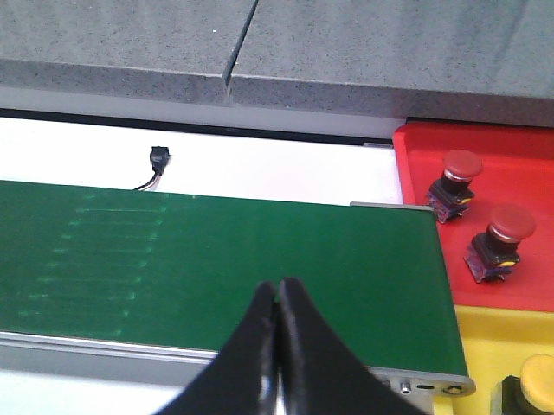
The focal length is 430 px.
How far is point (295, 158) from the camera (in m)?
0.543
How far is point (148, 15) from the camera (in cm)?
60.1
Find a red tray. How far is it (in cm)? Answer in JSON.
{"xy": [516, 155], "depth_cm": 53.4}
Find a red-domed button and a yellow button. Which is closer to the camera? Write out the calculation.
Red-domed button: at (462, 163), depth: about 42.0 cm
Yellow button: at (537, 369), depth: about 28.4 cm
Comparison: 28.4 < 42.0
Answer: yellow button
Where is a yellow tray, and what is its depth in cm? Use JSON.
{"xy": [500, 337], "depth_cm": 37.3}
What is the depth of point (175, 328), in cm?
30.9
